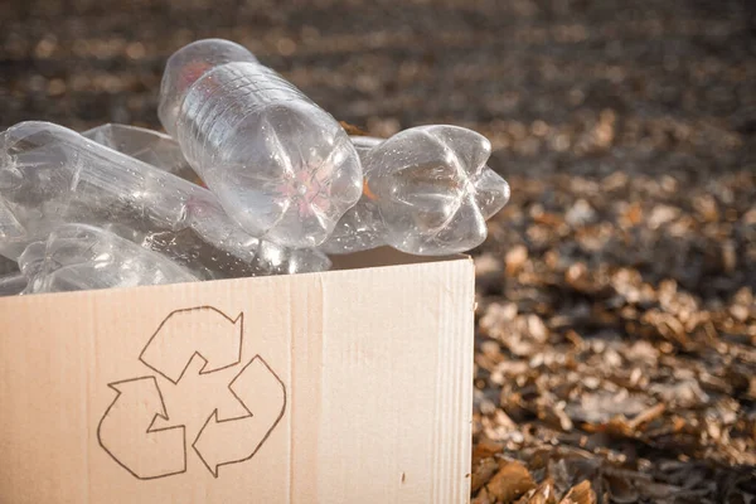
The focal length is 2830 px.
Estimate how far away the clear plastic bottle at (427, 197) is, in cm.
167.4
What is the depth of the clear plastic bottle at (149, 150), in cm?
179.7
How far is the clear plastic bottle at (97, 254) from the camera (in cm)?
161.0
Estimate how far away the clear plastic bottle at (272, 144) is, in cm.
163.7
